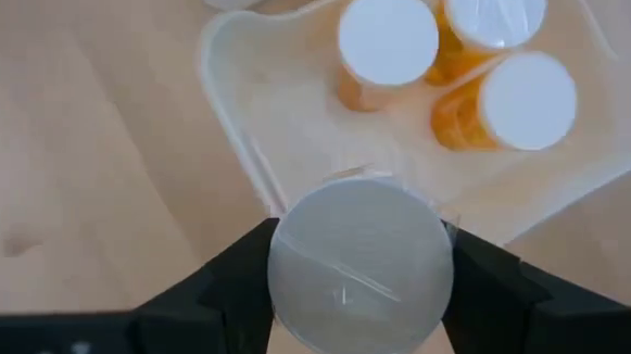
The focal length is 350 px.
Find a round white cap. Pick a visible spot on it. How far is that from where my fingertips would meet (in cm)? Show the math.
Where the fingertips would meet: pixel (354, 232), depth ≈ 10.9 cm
Round white cap: pixel (494, 7), depth ≈ 15.8 cm
Forward = object depth - fingertip depth = 15.8 - 10.9 = 4.9 cm
Right of the fingertips ≈ 6.8 cm
Down from the fingertips ≈ -9.3 cm
Distance = sqrt(forward^2 + right^2 + down^2) = sqrt(4.9^2 + 6.8^2 + (-9.3)^2) = 12.5 cm
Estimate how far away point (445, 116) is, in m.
0.200
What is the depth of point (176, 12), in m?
0.216
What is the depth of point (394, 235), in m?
0.080
